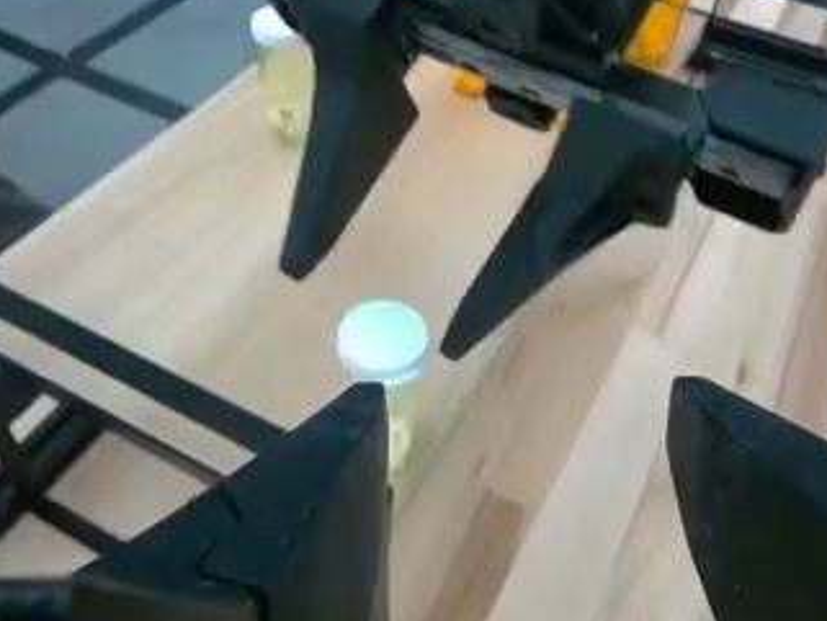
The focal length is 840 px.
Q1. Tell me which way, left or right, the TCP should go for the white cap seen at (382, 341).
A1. The side of the gripper that the white cap seen at (382, 341) is on is the left.

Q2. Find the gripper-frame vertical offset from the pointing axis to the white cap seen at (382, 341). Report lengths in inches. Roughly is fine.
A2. The up/down move of the end effector in its own frame that lines it up with the white cap seen at (382, 341) is 2 inches down.

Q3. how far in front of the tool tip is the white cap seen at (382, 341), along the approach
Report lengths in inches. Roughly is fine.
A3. In the pointing direction, the distance still to close between the jaws and the white cap seen at (382, 341) is 5 inches.

